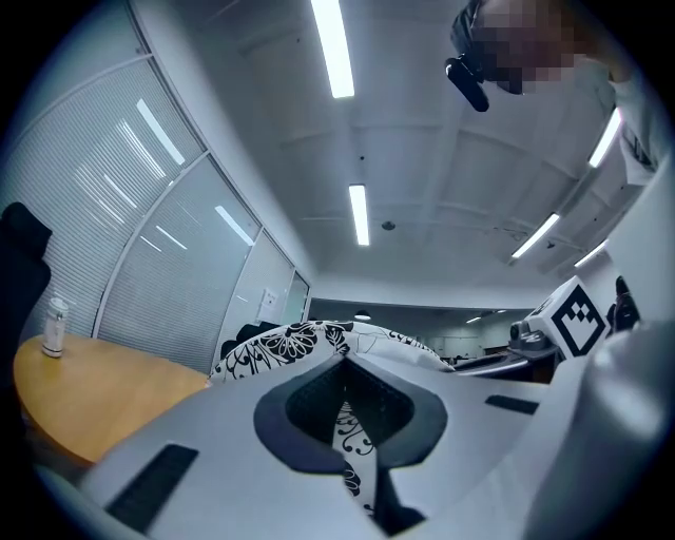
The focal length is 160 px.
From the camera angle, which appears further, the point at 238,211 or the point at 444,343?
the point at 444,343

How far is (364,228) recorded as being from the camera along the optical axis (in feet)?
7.790

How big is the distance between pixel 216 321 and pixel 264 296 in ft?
2.546

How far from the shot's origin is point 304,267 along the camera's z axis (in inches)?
127.02

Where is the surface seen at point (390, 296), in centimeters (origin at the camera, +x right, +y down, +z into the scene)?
(113.5, 54.3, 334.0)

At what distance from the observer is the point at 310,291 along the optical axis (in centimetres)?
365.0

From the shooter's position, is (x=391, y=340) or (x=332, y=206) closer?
(x=391, y=340)

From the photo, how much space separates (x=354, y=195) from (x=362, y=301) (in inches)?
88.55

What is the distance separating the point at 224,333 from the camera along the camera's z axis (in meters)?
1.365

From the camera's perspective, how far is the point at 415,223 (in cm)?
310.5

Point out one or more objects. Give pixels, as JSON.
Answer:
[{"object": "fabric", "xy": [343, 423]}]

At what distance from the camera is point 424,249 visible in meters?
3.621

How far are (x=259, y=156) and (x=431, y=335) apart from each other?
21.745ft

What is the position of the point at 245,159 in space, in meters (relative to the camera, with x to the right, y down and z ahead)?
(-1.083, -1.306, 1.465)

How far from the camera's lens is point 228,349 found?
0.897 meters

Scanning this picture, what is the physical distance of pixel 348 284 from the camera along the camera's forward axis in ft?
11.937

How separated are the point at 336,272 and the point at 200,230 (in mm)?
2964

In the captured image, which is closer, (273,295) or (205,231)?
(205,231)
